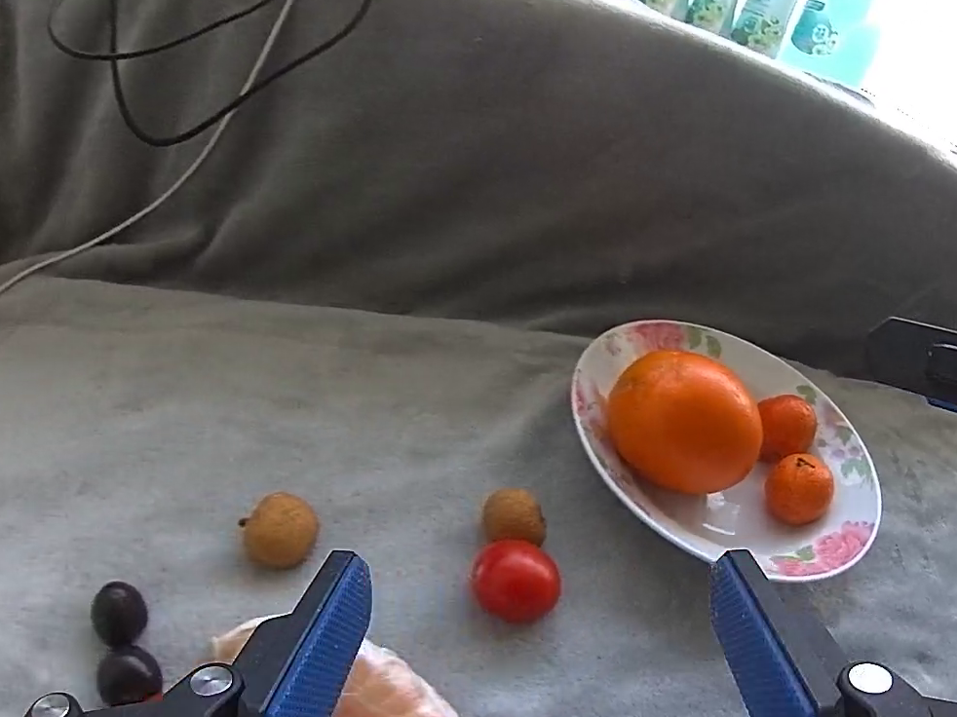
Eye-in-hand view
The picture puts the plate at a depth of 27 cm.
The straight-line distance between the red tomato located at column 516, row 584 and the grey blanket located at column 35, row 452 is 22 cm.
Side to side, the width of the red tomato is about 3 cm.
